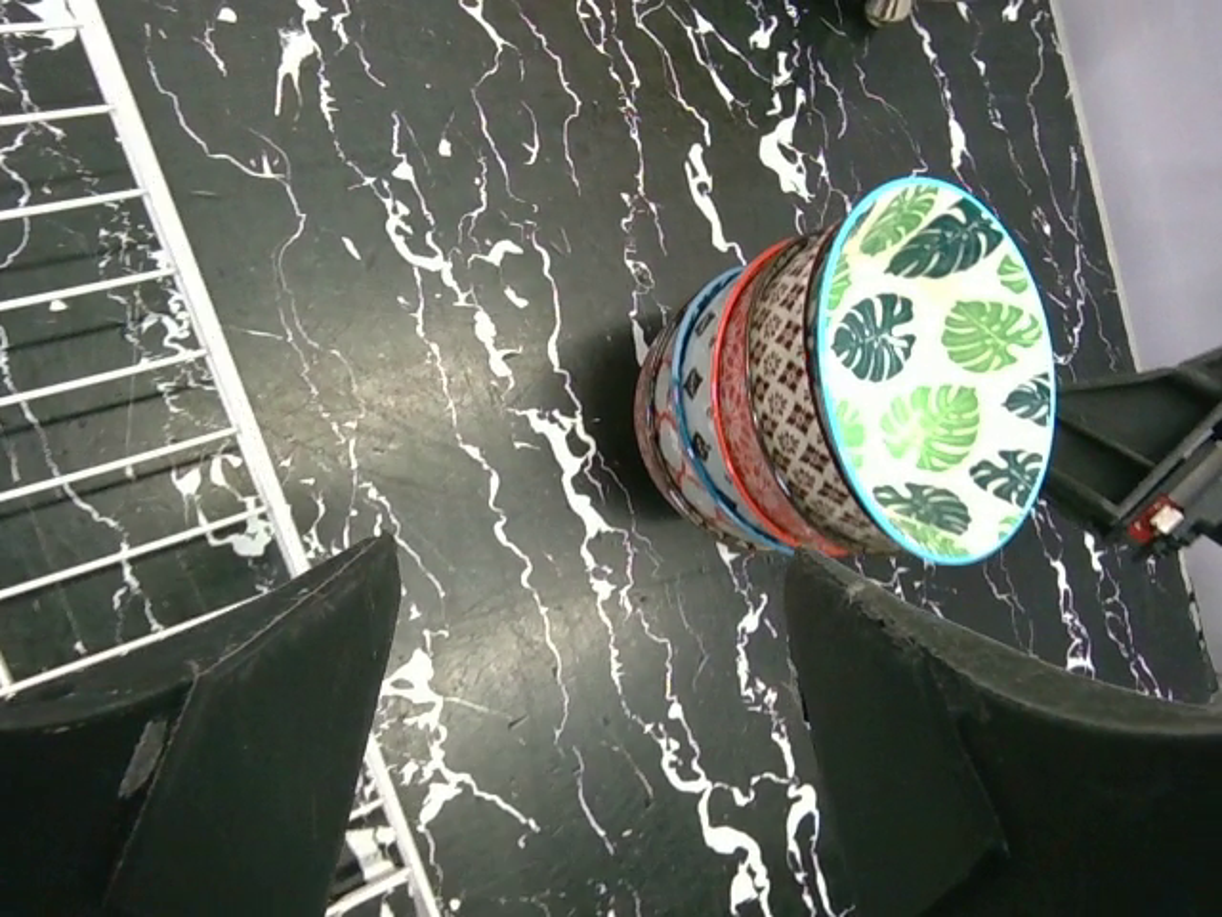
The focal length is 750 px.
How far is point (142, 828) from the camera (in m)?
0.07
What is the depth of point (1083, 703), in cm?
7.2
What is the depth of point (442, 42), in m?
0.31
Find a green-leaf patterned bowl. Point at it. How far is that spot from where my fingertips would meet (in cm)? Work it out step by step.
Where the fingertips would meet: at (588, 559), depth ≈ 14.9 cm
Green-leaf patterned bowl: at (930, 344), depth ≈ 28.5 cm
Ahead = object depth − fingertip depth = 28.5 − 14.9 = 13.6 cm
Right of the fingertips ≈ 12.9 cm
Down from the fingertips ≈ -6.4 cm
Total distance = √(ahead² + right² + down²) = √(13.6² + 12.9² + (-6.4)²) = 19.8 cm
